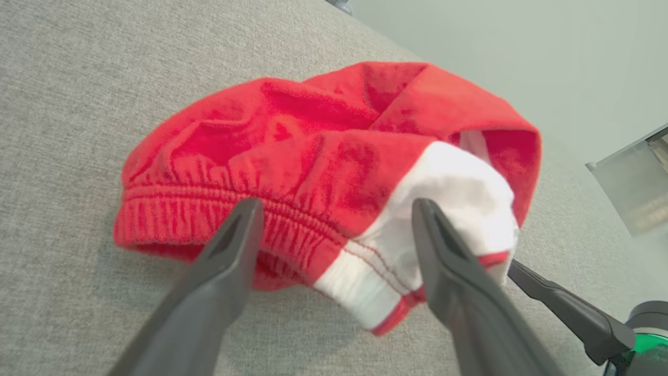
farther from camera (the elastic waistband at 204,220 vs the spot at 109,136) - the spot at 109,136
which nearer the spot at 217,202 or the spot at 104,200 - the spot at 217,202
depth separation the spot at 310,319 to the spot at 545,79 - 0.664 metres
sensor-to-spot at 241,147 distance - 0.131 metres
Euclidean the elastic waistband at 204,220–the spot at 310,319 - 0.072 metres
